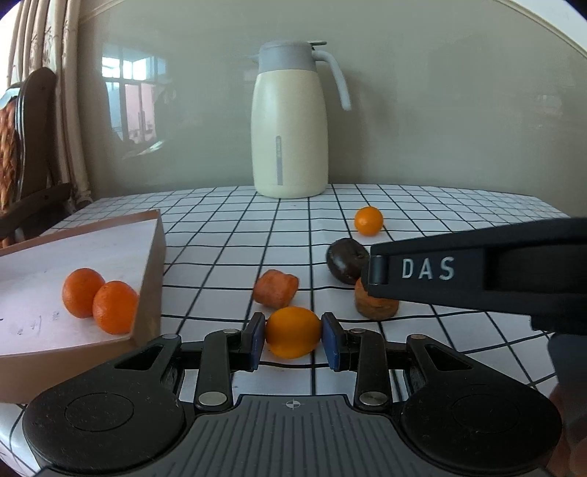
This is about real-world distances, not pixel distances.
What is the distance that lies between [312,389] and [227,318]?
8.6cm

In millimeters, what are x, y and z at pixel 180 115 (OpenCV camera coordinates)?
(-250, -304, 516)

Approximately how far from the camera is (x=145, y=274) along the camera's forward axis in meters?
0.16

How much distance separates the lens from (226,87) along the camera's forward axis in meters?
0.49

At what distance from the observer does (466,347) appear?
0.15 meters

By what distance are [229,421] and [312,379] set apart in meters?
0.10

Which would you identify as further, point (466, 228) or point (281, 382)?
point (466, 228)

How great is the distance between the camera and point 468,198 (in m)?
0.46

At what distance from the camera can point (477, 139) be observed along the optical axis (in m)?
0.50

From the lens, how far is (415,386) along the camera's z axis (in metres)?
0.07

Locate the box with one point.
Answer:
(148, 279)

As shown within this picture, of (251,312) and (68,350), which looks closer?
(68,350)

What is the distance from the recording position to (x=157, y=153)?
554 millimetres

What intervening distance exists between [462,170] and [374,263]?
1.982 ft

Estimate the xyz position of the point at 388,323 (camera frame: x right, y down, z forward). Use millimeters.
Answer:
(68, 50, 183)

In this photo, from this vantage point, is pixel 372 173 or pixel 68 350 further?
pixel 372 173

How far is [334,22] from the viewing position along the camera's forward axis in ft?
1.36

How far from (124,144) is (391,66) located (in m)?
0.64
